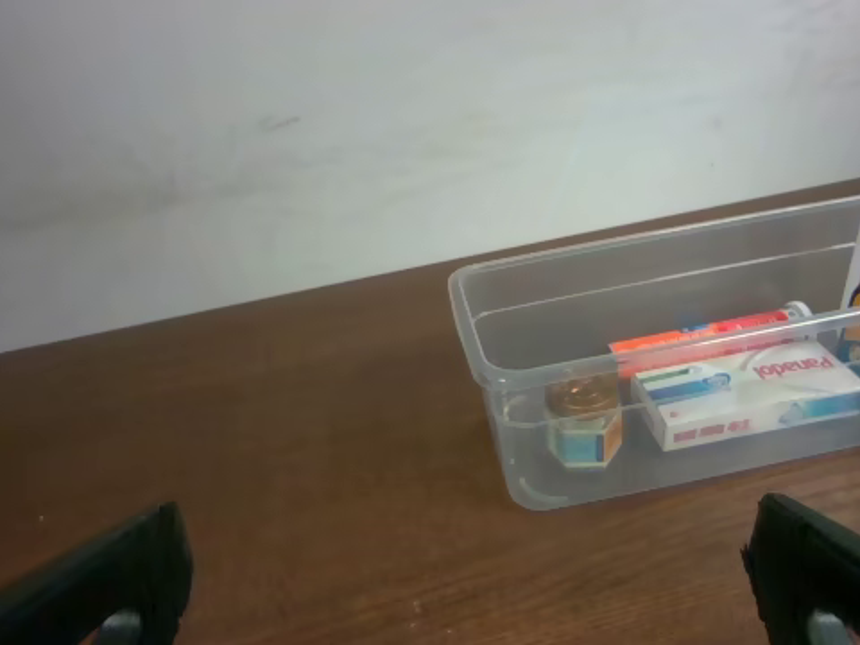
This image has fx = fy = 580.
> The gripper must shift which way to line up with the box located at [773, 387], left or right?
I'm going with right.
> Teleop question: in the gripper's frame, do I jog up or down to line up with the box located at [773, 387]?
You'd move down.
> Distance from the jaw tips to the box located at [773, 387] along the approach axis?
About 18.6cm, forward only.
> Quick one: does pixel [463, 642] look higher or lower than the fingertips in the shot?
In the shot, pixel [463, 642] appears lower than the fingertips.
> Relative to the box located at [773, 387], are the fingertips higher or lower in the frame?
In the frame, the fingertips appear lower than the box located at [773, 387].
